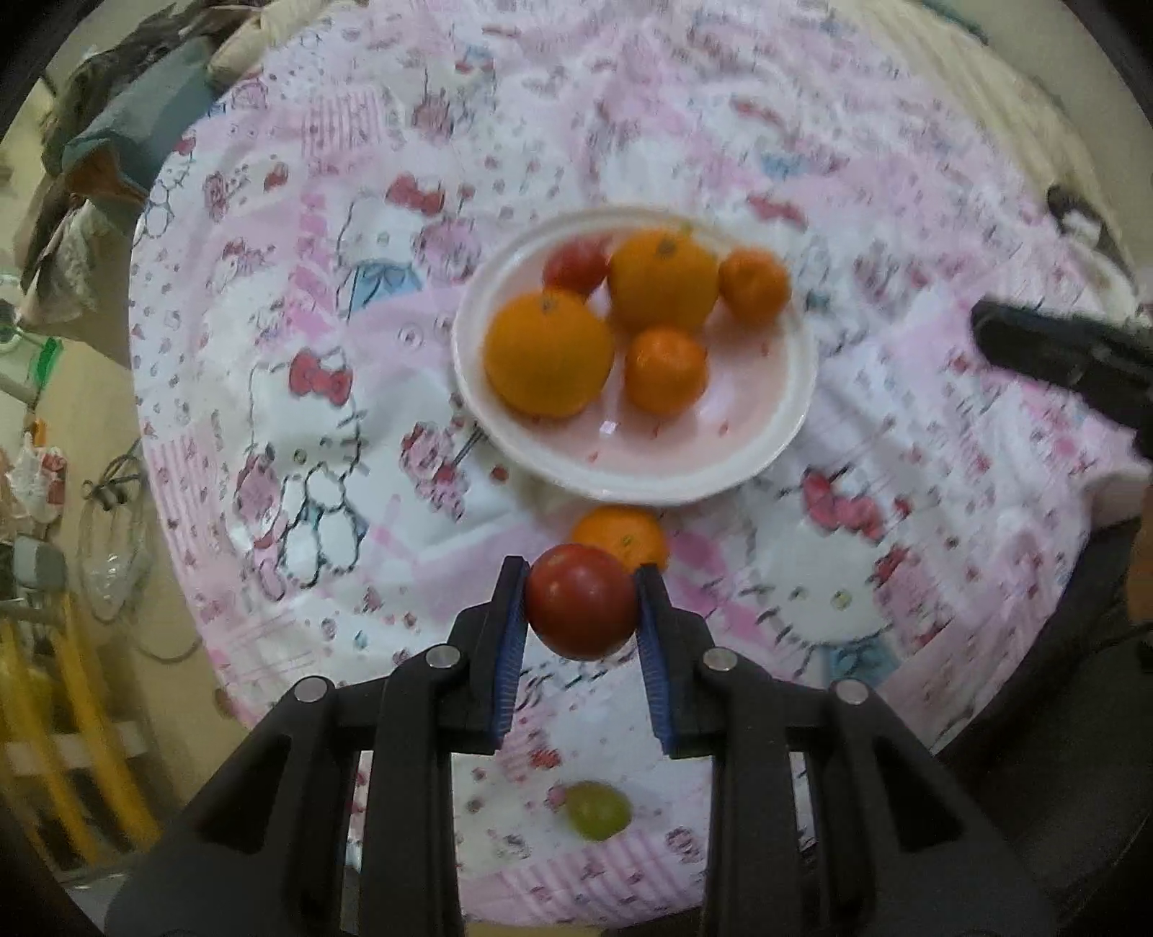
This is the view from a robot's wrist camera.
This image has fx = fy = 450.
(1) If the green grape at (598, 811) and the red tomato at (582, 610) were towed in a line straight toward the camera, would the red tomato at (582, 610) be in front?
Solution: yes
(2) Adding atmospheric haze in post, where far objects fade toward gray, which of the red tomato at (582, 610) or the green grape at (598, 811) would keep more of its original color?
Solution: the red tomato
(3) Which of the green grape at (598, 811) or the red tomato at (582, 610) survives longer if the picture is cropped upward from its bottom?
Solution: the red tomato
(4) Which is safer from a crop that removes the bottom part of the photo, the green grape at (598, 811) or the red tomato at (582, 610)?
Solution: the red tomato
